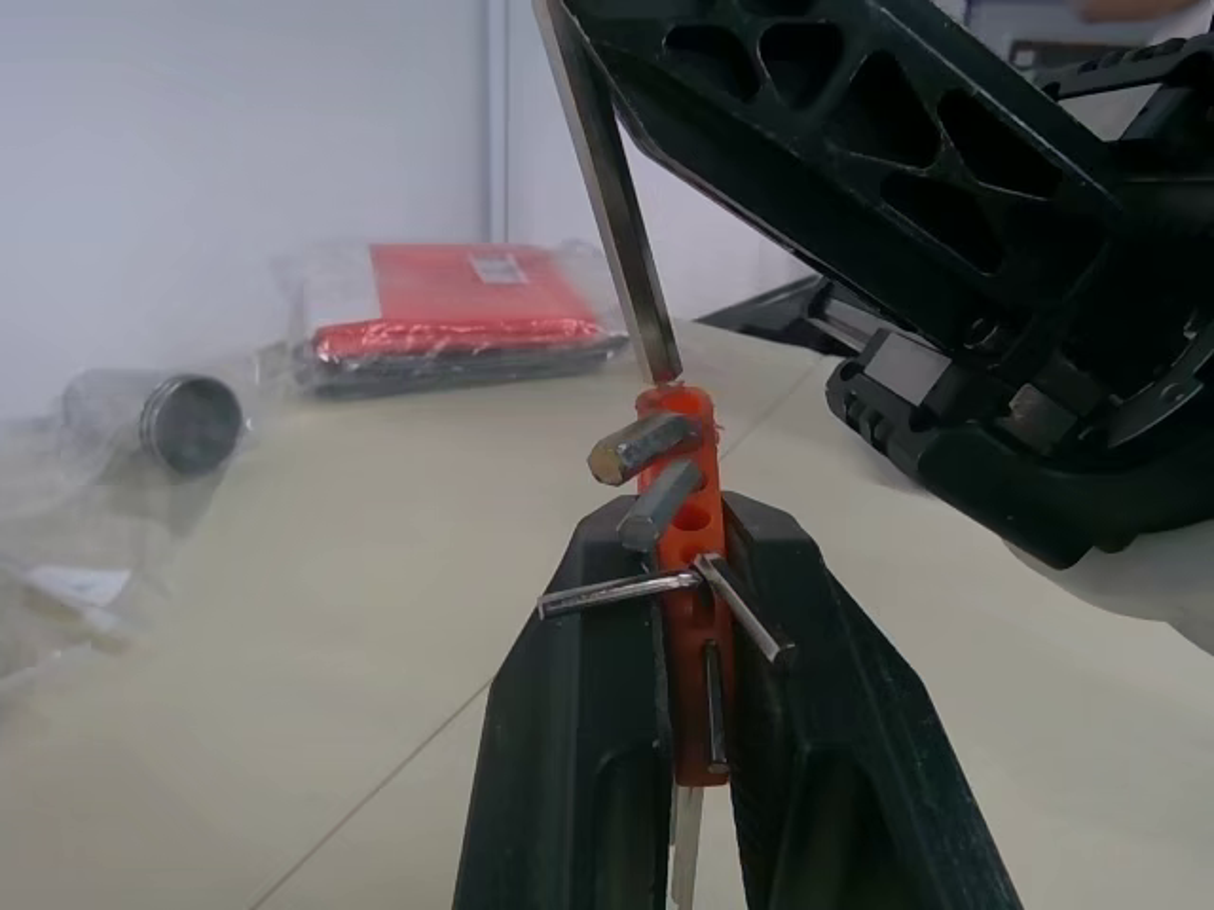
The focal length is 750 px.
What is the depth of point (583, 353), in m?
0.590
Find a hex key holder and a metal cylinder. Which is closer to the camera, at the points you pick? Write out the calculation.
Hex key holder: pixel (681, 497), depth ≈ 7.9 cm
Metal cylinder: pixel (181, 419), depth ≈ 41.2 cm
Compare the depths: 7.9 < 41.2
Closer to the camera: hex key holder
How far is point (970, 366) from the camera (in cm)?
8.6
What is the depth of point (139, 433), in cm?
40.4
